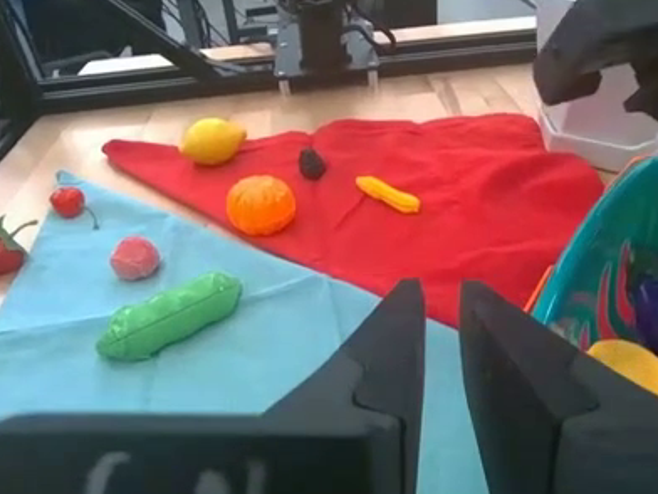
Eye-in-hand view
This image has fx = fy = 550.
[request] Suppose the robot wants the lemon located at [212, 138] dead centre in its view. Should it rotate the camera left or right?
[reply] left
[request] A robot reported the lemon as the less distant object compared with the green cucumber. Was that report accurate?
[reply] no
